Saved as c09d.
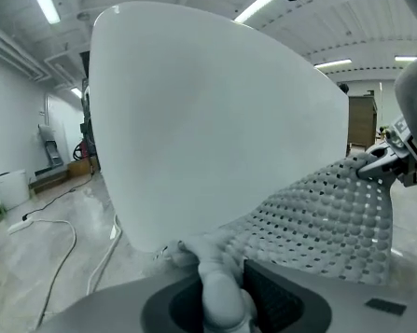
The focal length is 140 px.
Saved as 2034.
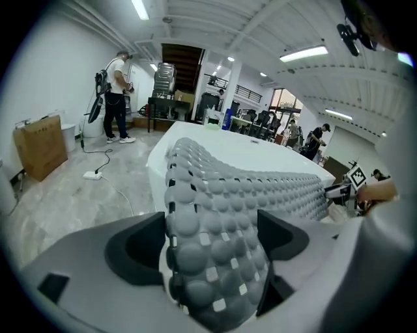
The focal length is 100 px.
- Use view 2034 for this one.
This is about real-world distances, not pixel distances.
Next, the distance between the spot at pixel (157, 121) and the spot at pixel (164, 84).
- Around 110.2 centimetres, point to point.
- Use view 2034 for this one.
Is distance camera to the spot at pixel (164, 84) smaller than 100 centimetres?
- no
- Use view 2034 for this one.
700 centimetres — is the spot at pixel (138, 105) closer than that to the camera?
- yes
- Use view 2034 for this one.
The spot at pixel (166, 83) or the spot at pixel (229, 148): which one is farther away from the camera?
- I'd go with the spot at pixel (166, 83).
